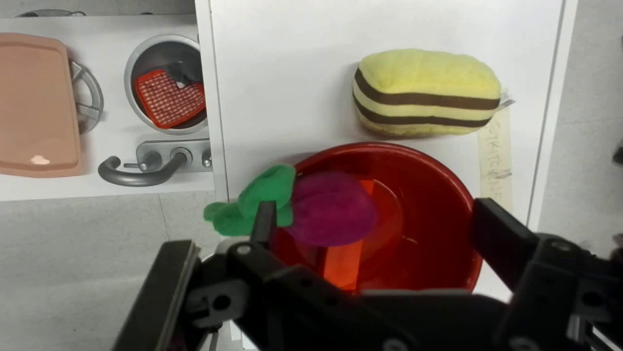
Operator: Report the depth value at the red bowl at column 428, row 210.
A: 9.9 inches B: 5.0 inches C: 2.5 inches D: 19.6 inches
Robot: A
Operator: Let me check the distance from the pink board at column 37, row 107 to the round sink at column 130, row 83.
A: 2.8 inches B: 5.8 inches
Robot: B
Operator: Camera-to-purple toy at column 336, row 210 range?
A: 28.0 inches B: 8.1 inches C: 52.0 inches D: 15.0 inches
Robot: B
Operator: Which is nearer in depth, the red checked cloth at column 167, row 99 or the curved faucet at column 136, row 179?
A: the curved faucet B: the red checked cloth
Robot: A
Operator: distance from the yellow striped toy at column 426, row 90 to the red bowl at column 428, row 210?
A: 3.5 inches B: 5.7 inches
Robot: A
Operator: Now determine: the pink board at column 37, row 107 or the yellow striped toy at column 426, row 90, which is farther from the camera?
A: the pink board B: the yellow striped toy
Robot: A
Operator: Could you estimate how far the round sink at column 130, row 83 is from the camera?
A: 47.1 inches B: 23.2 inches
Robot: B
